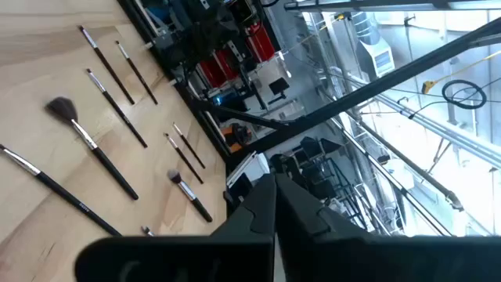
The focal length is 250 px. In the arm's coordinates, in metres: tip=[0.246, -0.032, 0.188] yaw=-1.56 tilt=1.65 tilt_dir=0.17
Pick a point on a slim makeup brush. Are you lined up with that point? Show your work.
Slim makeup brush: at (59, 106)
Spot straight below the gripper: below the image
Error right in the image ≈ -0.130 m
Error up in the image ≈ 0.177 m
Image right, in the arm's axes = (cos(yaw), sin(yaw)) = (cos(-1.56), sin(-1.56)) = (0.011, -1.000)
Image up, in the arm's axes = (-sin(yaw), cos(yaw)) = (1.000, 0.011)
Move = error right × image right + error up × image up = -0.130 × (0.011, -1.000) + 0.177 × (1.000, 0.011) = (0.176, 0.132) m
New position = tip + move = (0.246, -0.032) + (0.176, 0.132) = (0.422, 0.100) m
Distance to move = √(0.176² + 0.132²) = 0.220 m
Lined up (within 0.02 m)? 0.220 ≥ 0.02, so no
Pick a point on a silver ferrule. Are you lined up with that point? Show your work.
Silver ferrule: at (82, 133)
Spot straight below the gripper: below the image
Error right in the image ≈ -0.095 m
Error up in the image ≈ 0.187 m
Image right, in the arm's axes = (cos(yaw), sin(yaw)) = (cos(-1.56), sin(-1.56)) = (0.011, -1.000)
Image up, in the arm's axes = (-sin(yaw), cos(yaw)) = (1.000, 0.011)
Move = error right × image right + error up × image up = -0.095 × (0.011, -1.000) + 0.187 × (1.000, 0.011) = (0.186, 0.097) m
New position = tip + move = (0.246, -0.032) + (0.186, 0.097) = (0.432, 0.065) m
Distance to move = √(0.186² + 0.097²) = 0.210 m
Lined up (within 0.02 m)? 0.210 ≥ 0.02, so no
